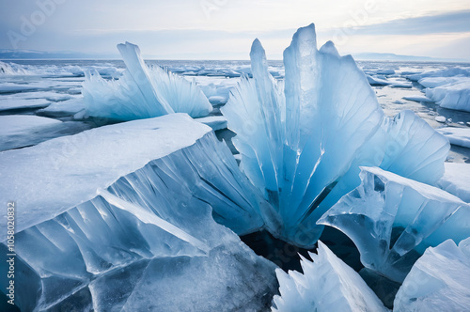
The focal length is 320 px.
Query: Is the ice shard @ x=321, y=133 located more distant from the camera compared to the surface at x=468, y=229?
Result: yes
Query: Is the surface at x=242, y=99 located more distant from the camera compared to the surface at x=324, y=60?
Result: yes
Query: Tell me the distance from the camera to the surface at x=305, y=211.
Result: 1.98 m
